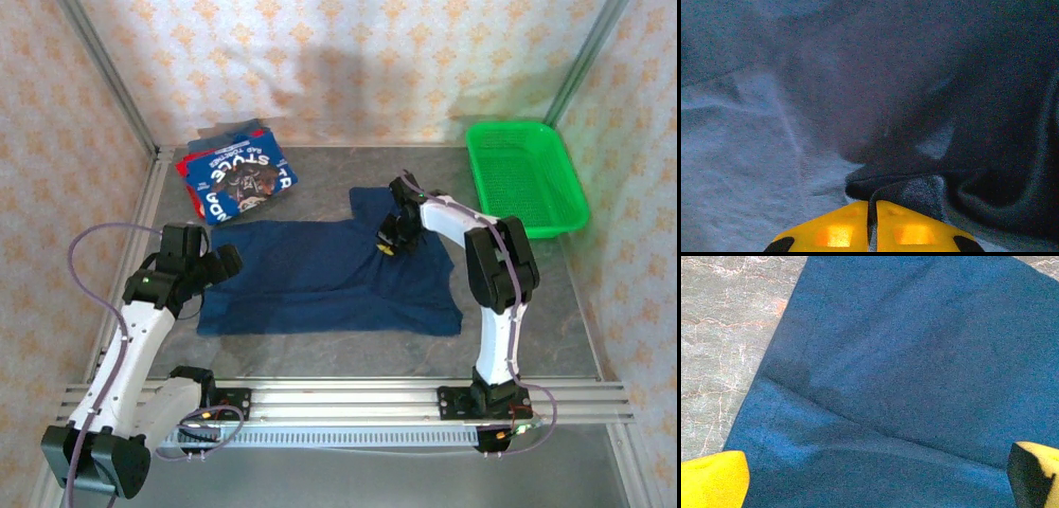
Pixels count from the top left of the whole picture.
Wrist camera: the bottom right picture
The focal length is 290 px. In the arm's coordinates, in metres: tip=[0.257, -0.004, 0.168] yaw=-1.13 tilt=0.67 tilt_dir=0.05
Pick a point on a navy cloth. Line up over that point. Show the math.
Navy cloth: pixel (936, 358)
Where the gripper would land: (825, 421)
Error right in the picture ≈ 0.105 m
Error up in the picture ≈ 0.056 m
Picture right, in the arm's axes = (cos(yaw), sin(yaw)) = (cos(-1.13), sin(-1.13)) = (0.427, -0.904)
Picture up, in the arm's axes = (-sin(yaw), cos(yaw)) = (0.904, 0.427)
Move = error right × picture right + error up × picture up = 0.105 × (0.427, -0.904) + 0.056 × (0.904, 0.427) = (0.095, -0.071) m
New position = tip + move = (0.257, -0.004) + (0.095, -0.071) = (0.352, -0.075) m
Length of the move = √(0.095² + (-0.071)²) = 0.119 m
Lined up to begin with (within 0.02 m)? 0.119 ≥ 0.02, so no
